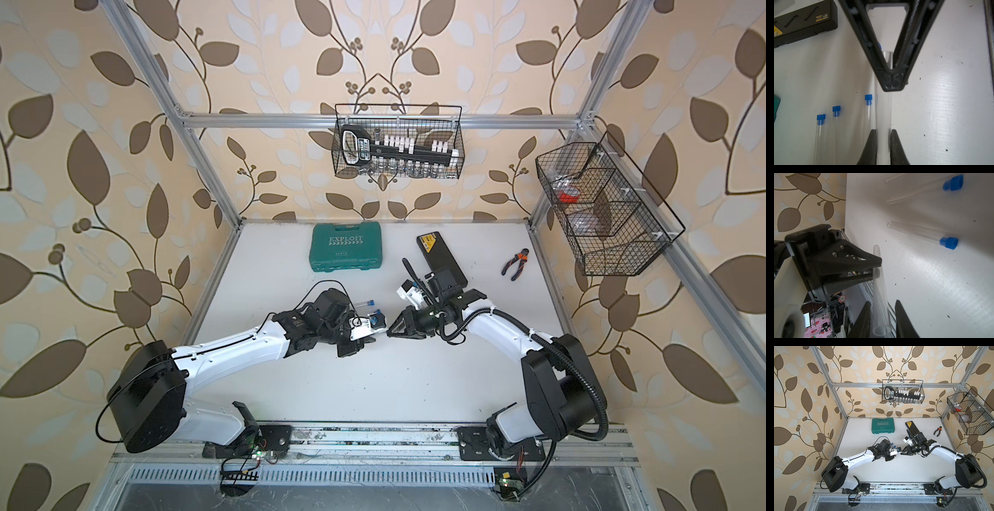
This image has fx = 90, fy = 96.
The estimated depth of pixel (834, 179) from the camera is 0.49 m.
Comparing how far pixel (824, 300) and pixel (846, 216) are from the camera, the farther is pixel (846, 216).
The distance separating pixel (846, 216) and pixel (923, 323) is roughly 0.52 m.
